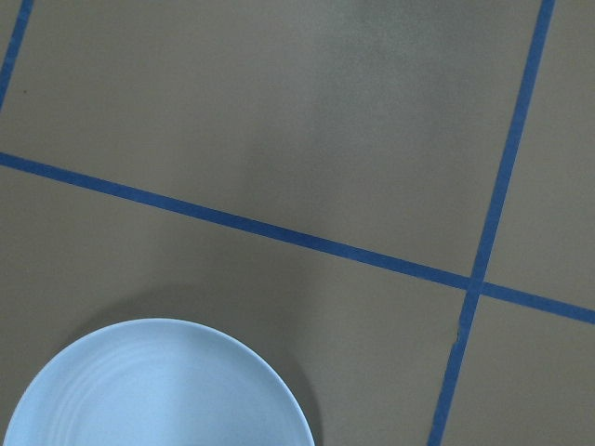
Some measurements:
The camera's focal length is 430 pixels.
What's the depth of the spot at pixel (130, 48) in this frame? 33.5 centimetres
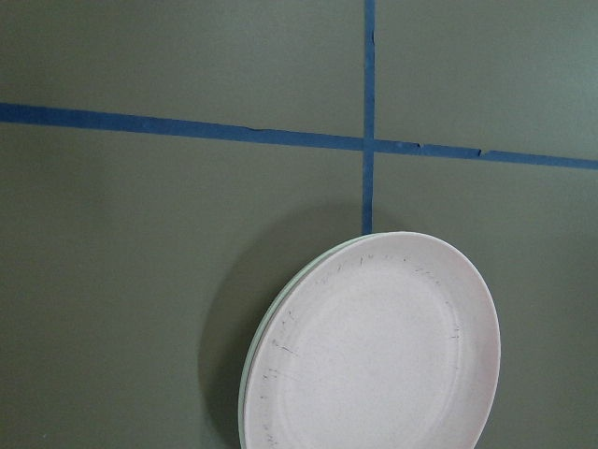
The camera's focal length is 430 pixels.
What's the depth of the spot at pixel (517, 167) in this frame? 41.9 centimetres
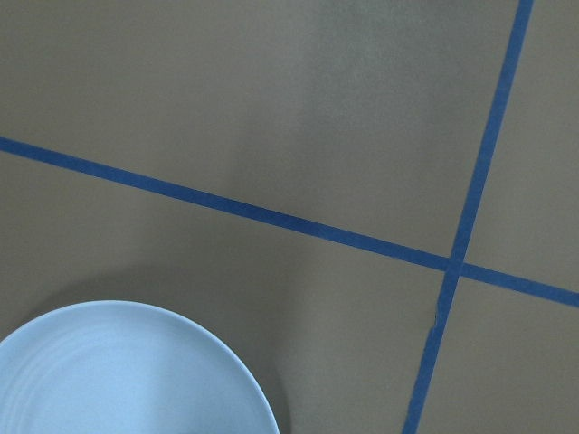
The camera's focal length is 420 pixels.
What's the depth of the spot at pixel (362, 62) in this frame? 29.5 centimetres
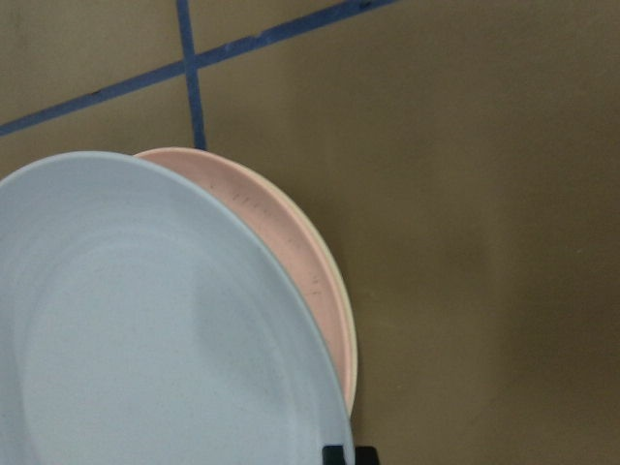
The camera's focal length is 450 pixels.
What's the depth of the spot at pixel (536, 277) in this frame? 21.9 centimetres
